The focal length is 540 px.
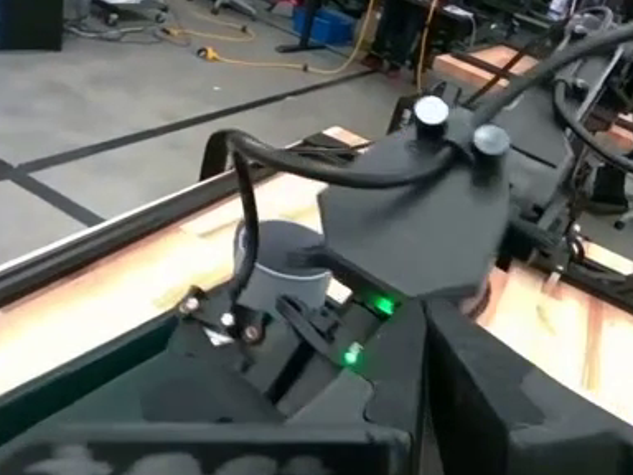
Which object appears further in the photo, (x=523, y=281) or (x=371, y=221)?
(x=523, y=281)

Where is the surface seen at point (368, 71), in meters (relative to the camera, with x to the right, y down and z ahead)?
(0.532, -1.656, 5.304)

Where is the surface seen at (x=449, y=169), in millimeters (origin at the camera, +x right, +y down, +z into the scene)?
(53, -27, 209)

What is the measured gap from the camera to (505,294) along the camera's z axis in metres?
0.71

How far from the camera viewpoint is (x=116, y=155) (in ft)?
9.44

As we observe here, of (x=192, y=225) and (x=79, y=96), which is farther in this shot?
(x=79, y=96)

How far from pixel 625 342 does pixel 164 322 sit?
59.2cm

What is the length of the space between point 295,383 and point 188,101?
3.79 meters

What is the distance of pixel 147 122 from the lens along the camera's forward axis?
3.31 metres

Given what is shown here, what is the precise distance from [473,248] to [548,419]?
138 mm

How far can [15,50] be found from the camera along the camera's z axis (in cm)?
377.3

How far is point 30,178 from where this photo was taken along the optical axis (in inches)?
99.98

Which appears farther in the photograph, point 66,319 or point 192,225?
point 192,225

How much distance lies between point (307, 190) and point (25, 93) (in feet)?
9.92

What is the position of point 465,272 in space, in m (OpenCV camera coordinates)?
(0.054, 0.013, 0.187)

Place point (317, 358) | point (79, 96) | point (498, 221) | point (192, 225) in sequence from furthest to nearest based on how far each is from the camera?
point (79, 96)
point (192, 225)
point (317, 358)
point (498, 221)

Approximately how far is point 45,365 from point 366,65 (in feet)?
17.43

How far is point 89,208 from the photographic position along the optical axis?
243.1 centimetres

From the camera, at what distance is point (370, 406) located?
6.4 cm

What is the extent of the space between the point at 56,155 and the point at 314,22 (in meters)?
3.50

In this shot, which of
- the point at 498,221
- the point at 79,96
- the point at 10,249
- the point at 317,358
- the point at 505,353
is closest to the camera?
the point at 505,353

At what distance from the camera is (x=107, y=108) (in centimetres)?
335.3

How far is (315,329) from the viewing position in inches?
9.69
